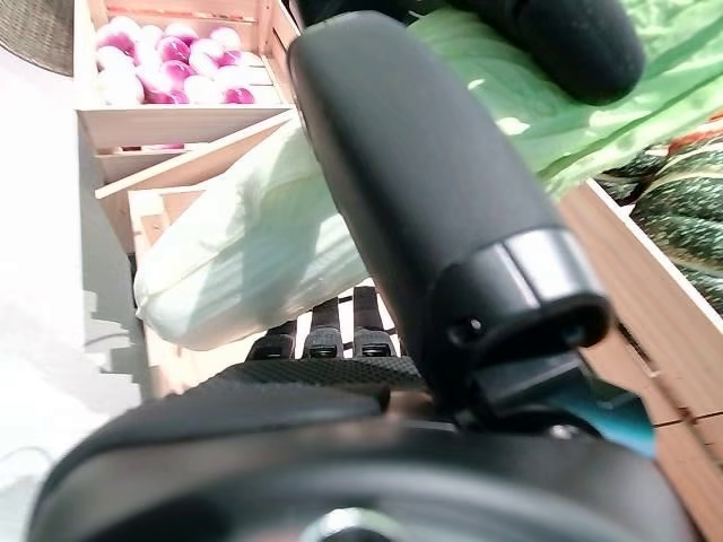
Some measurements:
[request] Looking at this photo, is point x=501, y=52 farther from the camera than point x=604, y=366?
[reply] no
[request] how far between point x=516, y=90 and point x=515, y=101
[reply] 3mm
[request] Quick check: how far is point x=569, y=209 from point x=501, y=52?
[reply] 293mm
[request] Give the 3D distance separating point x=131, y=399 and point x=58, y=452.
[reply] 136mm
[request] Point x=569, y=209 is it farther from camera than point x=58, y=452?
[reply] no
